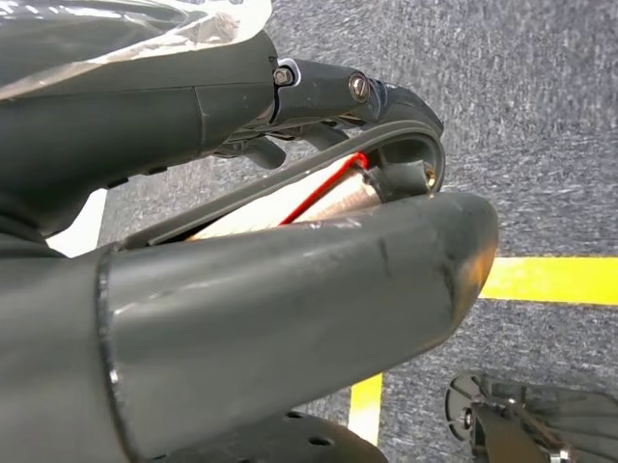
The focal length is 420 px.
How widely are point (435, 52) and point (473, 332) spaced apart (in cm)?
43.6

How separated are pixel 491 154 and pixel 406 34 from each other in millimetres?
273

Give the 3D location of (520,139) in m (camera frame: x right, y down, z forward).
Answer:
(0.291, -0.127, 0.556)

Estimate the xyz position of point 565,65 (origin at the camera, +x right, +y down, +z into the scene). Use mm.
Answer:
(340, -221, 531)

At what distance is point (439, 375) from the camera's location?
56.8cm

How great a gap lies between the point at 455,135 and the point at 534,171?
12.9 cm

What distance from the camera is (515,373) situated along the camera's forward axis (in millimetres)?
508

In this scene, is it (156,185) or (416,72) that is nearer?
(416,72)

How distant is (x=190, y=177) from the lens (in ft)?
3.403

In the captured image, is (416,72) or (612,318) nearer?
(612,318)

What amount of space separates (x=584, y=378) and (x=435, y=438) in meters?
0.203

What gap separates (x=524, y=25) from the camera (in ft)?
1.871

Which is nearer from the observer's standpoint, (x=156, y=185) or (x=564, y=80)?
(x=564, y=80)

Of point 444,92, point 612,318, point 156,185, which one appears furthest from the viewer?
point 156,185

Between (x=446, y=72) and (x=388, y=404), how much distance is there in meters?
0.513

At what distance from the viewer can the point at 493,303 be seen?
0.549m

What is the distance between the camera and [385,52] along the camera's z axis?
718 mm

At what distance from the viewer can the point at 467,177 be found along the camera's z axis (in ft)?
1.954

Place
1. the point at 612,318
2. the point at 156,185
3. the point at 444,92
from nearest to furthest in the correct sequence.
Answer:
the point at 612,318 < the point at 444,92 < the point at 156,185

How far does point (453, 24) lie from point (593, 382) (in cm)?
54.1

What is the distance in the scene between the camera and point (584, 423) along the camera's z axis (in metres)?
0.437

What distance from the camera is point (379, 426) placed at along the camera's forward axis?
1.992ft

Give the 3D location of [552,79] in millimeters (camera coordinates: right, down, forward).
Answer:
(326, -204, 538)
